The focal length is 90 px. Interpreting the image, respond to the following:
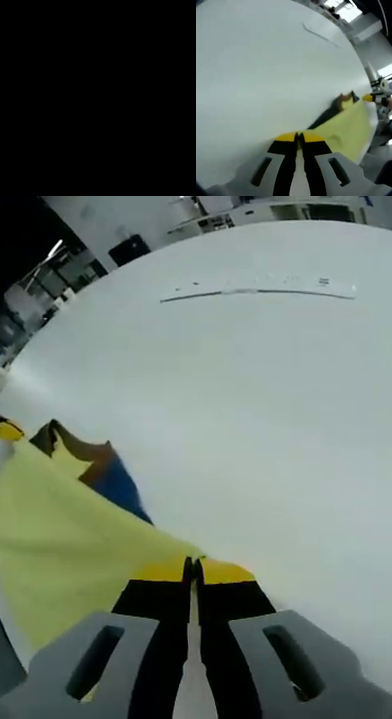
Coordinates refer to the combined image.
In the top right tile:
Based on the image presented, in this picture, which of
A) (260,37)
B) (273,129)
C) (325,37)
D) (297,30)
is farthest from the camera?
(325,37)

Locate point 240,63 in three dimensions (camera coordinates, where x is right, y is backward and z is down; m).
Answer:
(-0.088, -0.114, -0.055)

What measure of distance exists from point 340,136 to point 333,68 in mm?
203

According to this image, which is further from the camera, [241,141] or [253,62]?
[253,62]

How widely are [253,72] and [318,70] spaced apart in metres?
0.149

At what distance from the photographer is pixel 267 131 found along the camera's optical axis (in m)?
0.111

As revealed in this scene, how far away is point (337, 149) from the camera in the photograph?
148 millimetres

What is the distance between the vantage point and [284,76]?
0.489 ft

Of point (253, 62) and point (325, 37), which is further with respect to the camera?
point (325, 37)

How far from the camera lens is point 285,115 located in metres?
0.132

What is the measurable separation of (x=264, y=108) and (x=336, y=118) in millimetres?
145

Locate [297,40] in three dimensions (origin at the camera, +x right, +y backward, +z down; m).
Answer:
(0.007, -0.197, -0.152)

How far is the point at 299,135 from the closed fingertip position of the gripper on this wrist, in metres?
0.013

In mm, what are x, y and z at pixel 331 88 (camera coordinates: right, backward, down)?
(95, -207, -24)

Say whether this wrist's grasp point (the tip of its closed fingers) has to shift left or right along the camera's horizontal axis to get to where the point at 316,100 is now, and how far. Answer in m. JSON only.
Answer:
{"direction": "right", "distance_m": 0.040}

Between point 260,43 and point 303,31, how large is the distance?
18.0 cm

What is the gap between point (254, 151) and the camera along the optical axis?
0.093 m

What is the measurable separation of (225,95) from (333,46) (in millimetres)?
426

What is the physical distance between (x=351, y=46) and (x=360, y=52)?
4.228 meters

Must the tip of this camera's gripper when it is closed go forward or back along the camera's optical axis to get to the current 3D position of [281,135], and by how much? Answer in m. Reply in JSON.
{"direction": "back", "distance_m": 0.026}

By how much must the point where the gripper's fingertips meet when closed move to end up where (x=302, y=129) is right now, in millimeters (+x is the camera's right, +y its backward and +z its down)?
(9, -13, 5)

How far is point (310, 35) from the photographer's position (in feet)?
0.800

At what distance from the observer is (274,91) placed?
0.133 m

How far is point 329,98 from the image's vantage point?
191 mm

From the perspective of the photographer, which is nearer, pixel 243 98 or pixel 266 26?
pixel 243 98

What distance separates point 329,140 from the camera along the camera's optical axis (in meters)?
0.145

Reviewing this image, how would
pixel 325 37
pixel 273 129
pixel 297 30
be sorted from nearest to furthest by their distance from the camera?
pixel 273 129 < pixel 297 30 < pixel 325 37
